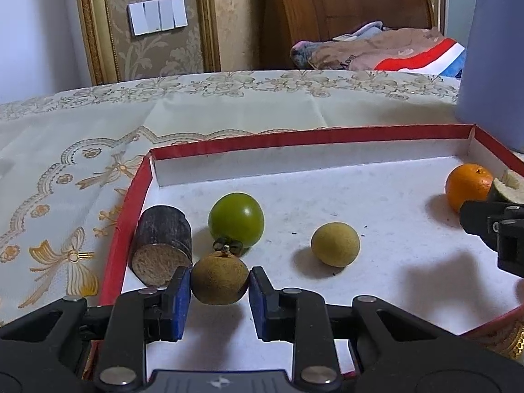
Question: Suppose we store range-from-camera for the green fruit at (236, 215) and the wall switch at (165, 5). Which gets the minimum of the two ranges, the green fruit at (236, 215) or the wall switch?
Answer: The green fruit.

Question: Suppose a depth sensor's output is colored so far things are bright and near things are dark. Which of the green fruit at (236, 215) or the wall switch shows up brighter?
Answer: The wall switch.

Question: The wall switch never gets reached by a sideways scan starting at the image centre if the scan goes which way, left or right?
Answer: Right.

